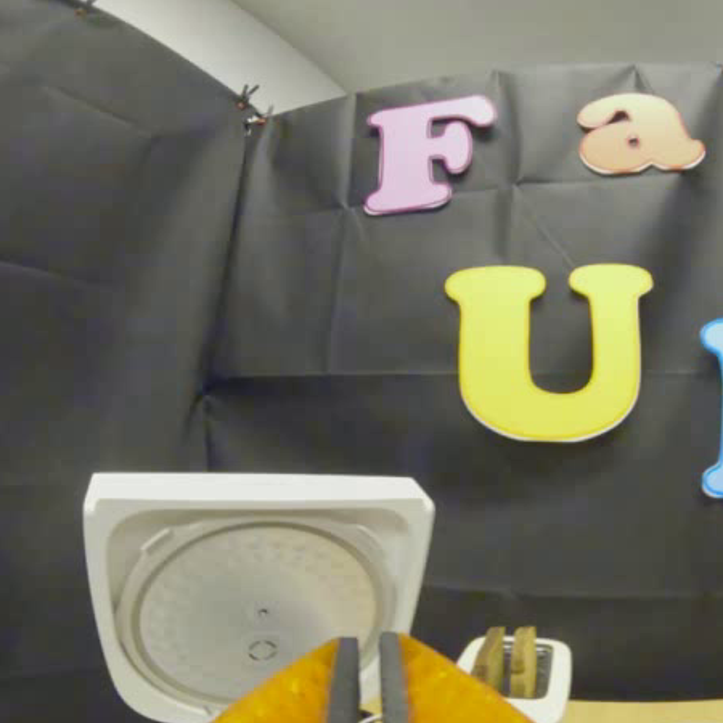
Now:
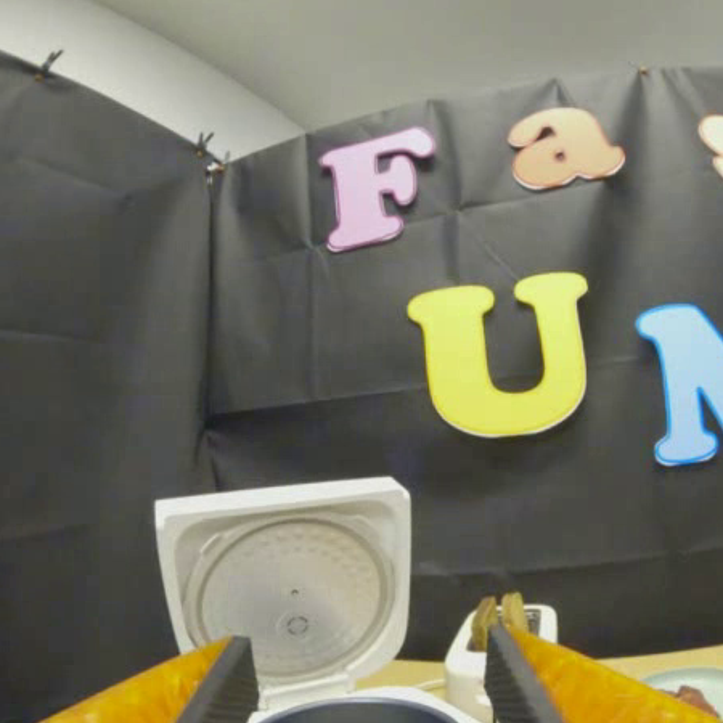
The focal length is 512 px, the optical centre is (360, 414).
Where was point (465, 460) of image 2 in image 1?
[488, 462]
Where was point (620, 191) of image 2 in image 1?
[696, 189]
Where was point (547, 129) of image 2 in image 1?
[621, 113]
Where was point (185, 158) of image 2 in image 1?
[224, 106]
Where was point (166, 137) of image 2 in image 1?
[207, 83]
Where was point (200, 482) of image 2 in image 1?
[188, 450]
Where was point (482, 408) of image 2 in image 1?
[517, 406]
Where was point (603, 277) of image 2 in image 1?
[669, 277]
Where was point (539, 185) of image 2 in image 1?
[607, 169]
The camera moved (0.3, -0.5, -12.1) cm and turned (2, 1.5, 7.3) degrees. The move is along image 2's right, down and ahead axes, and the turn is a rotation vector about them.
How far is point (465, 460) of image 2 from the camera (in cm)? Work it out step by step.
Same point in image 1: (488, 462)
Lens distortion: too large to triangulate
Depth by eye: about 94.0 cm
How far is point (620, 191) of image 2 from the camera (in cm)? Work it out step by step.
Same point in image 1: (696, 189)
Lens distortion: too large to triangulate
Depth by eye: about 84.2 cm
